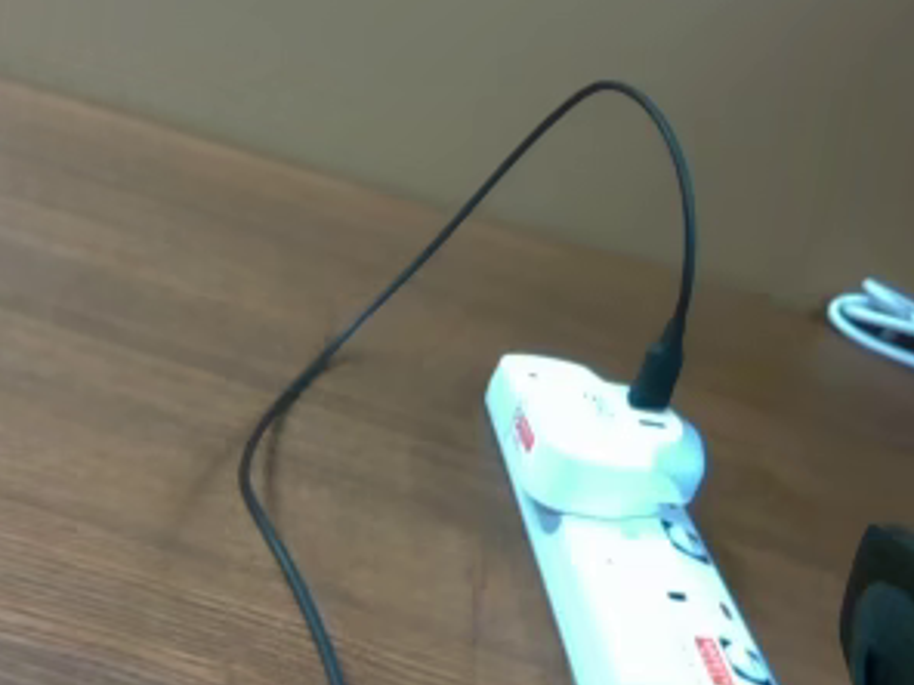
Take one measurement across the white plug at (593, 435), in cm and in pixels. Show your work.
Real span ≈ 5.4 cm
Edges: (556, 511), (618, 387)
Span in the image = √((618 − 556)² + (511 − 387)²) = 139 px
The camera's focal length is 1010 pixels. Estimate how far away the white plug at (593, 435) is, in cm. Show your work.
Depth = focal length × real span ÷ span in the image = 1010 × 5.4 ÷ 139 = 39.2 cm
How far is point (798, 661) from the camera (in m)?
0.37
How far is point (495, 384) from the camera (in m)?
0.45
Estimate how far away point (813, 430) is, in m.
0.53
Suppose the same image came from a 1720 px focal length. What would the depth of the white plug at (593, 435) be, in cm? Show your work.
Depth = focal length × real span ÷ span in the image = 1720 × 5.4 ÷ 139 = 66.8 cm
